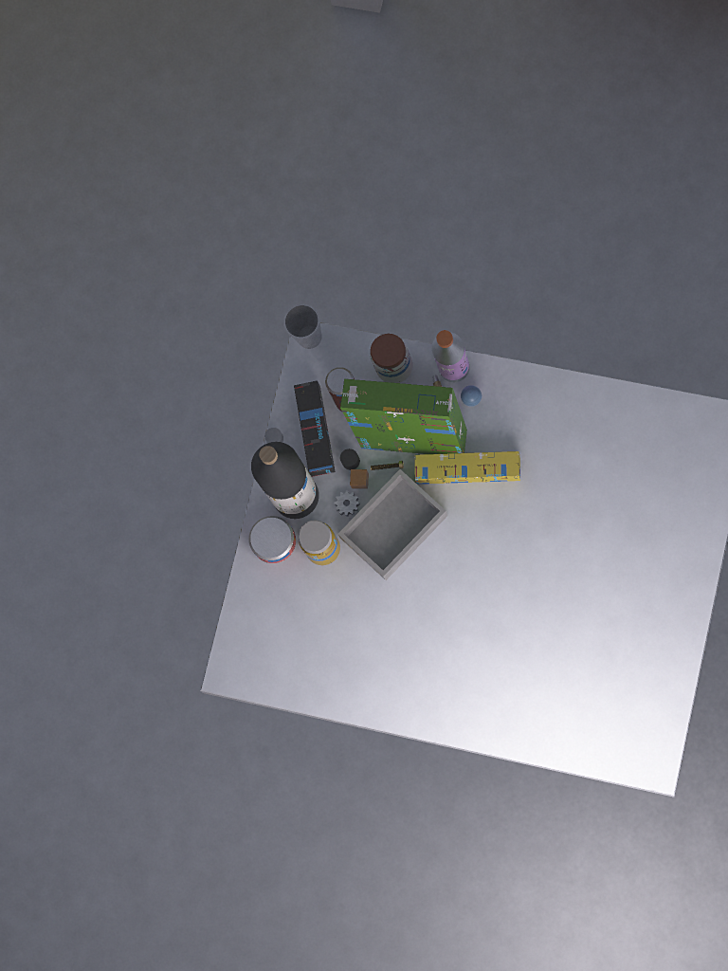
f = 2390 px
So how far is point column 663, row 22 from the cup at column 303, row 325? Use m. Round it.
1.6 metres.
What is the distance between the camera and the box at column 404, row 417? Use m. Round it.
4.3 metres.
how much farther is point column 663, row 22 compared to the bottle at column 284, row 480
Use m. Round it.
1.4 metres.
What distance separates point column 379, row 404 from the camera? Use m. Round it.
4.2 metres.
2 metres — is the jar at column 391, row 358 closer than that to the camera? True or false?
False.
Out of point column 141, row 222 and point column 458, row 479, which one is the farther away?
Point column 141, row 222.
